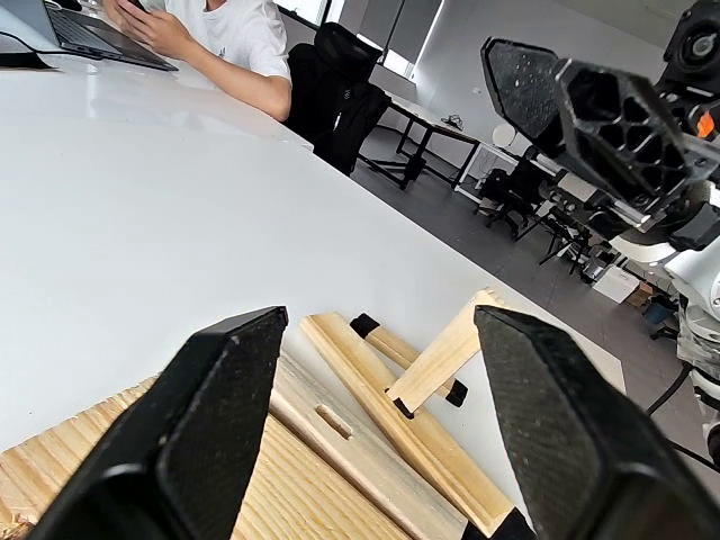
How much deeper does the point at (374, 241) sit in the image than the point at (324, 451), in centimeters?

32.1

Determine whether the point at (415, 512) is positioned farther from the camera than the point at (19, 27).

nope

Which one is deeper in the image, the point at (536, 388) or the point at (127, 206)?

point at (127, 206)

